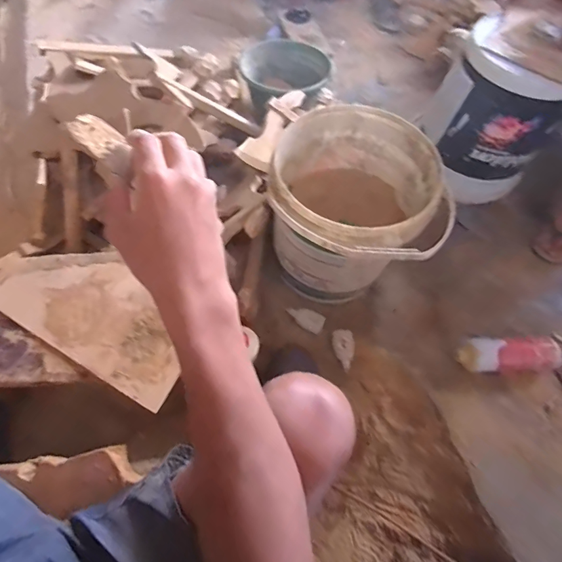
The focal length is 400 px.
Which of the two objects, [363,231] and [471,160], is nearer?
[363,231]

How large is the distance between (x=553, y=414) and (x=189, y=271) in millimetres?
879

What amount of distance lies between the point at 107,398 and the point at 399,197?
28.77 inches

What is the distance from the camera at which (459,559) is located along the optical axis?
0.784m

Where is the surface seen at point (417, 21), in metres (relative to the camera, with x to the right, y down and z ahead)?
(0.502, -0.959, 1.410)

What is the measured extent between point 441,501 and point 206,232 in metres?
0.783

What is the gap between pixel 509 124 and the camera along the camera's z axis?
0.864 m

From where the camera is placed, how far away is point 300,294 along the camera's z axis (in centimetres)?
93.4

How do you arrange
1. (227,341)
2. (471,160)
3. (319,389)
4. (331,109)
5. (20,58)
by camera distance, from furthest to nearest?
(20,58)
(471,160)
(331,109)
(319,389)
(227,341)

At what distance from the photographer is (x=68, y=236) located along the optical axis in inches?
32.99

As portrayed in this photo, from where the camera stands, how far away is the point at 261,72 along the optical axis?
111.0cm

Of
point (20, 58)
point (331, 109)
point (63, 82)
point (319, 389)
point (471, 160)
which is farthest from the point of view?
point (20, 58)

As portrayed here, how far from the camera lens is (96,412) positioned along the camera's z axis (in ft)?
2.693

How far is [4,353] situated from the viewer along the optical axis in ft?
2.087

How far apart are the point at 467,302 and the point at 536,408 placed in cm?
25.3

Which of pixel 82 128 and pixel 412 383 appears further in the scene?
pixel 412 383

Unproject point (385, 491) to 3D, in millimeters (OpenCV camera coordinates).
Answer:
(197, 401, 841)

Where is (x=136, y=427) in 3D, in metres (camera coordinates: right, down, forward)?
(-0.288, 0.286, 0.809)

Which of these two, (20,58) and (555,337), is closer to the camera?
(555,337)

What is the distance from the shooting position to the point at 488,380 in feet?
2.919

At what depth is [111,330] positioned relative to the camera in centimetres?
65.9

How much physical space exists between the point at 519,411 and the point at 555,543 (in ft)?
0.706

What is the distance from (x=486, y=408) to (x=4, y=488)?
2.788ft
